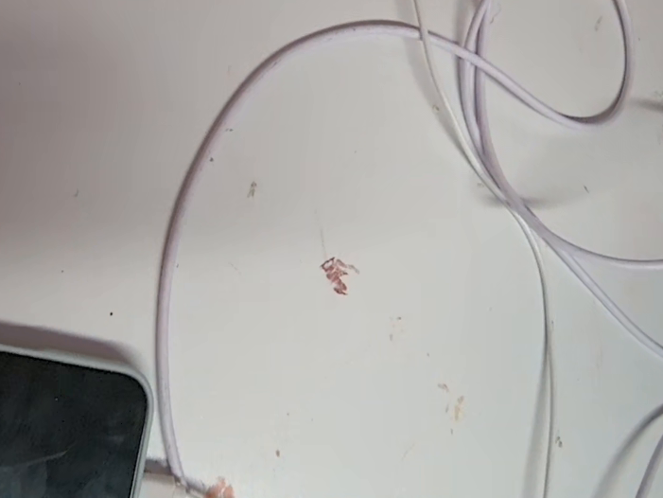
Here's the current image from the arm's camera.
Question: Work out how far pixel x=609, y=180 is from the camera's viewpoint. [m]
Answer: Approximately 0.367m.

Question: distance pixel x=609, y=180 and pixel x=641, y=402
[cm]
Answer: 10.6cm

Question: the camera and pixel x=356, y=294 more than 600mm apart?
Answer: No

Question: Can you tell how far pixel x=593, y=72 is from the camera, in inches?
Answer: Around 14.4in.

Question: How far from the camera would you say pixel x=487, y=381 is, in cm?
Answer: It's about 31.3cm away.

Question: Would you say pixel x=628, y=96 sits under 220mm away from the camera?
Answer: No

